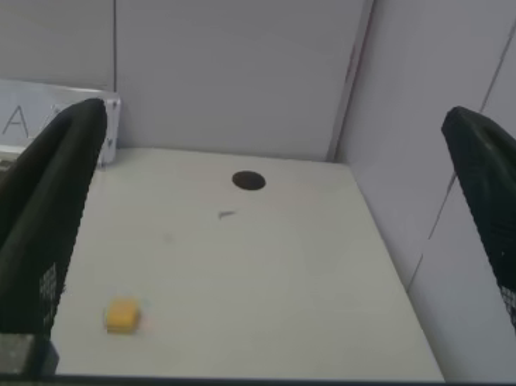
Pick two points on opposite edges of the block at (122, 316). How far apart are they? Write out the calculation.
Real span ≈ 4.0 cm
Endpoints: (122, 297), (122, 333)
Apparent span = 333 - 297 = 36 px
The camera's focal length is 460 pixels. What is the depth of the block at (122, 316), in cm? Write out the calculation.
Distance = focal length · real span / apparent span = 460 · 4.0 / 36 = 51.1 cm
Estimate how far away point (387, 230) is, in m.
0.721
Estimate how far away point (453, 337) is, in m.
0.539
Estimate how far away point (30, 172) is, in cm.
9.4
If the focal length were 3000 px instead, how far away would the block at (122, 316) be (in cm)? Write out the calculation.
Distance = focal length · real span / apparent span = 3000 · 4.0 / 36 = 333.3 cm
